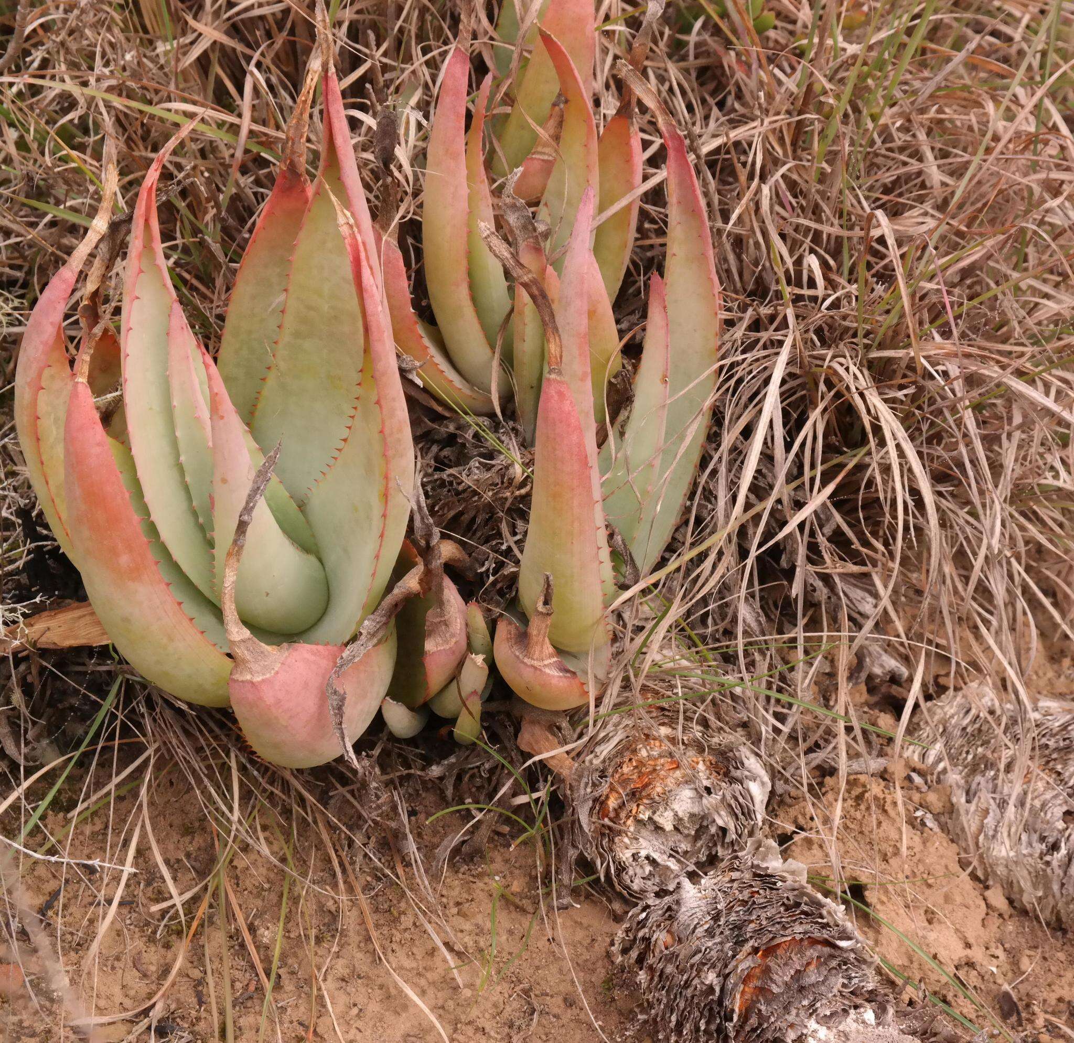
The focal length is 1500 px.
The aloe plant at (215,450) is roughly 7.3 inches across.
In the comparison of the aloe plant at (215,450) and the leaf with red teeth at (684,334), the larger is the aloe plant.
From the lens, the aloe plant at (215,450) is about 27.1 inches away.
